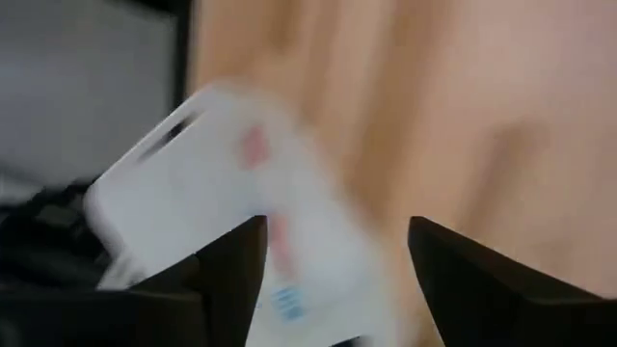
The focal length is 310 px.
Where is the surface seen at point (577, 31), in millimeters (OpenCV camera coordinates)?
(161, -86, 185)

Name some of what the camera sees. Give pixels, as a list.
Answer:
- white tray [194,183]

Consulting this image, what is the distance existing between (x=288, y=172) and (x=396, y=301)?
0.462 feet

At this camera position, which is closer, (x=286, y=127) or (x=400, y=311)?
(x=286, y=127)

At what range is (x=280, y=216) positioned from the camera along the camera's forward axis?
24.9cm

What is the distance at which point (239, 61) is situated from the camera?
0.774ft

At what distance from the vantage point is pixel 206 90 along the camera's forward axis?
24.7cm

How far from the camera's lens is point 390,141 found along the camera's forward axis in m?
0.23

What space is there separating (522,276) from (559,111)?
7.38 inches

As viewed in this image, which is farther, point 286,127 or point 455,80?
point 286,127

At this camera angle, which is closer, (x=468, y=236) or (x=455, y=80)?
(x=455, y=80)

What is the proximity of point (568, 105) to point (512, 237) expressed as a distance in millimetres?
96

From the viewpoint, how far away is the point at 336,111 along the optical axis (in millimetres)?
229

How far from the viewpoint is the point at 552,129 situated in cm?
20.2

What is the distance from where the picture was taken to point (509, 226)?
22.4cm

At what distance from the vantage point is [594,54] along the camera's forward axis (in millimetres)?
187

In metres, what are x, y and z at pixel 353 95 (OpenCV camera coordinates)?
(0.032, -0.057, 0.224)

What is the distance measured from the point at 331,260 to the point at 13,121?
1254 mm
